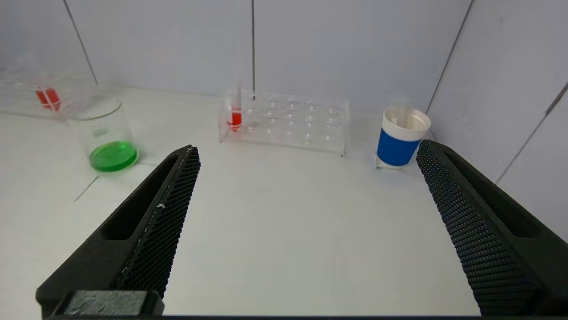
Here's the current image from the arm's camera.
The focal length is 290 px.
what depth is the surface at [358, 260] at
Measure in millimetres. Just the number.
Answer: 370
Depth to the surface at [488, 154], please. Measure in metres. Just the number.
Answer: 0.42
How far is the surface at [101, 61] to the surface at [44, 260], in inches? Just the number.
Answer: 20
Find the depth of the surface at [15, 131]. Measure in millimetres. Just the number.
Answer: 535
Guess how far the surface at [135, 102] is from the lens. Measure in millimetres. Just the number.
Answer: 642
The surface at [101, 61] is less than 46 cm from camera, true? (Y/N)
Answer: N
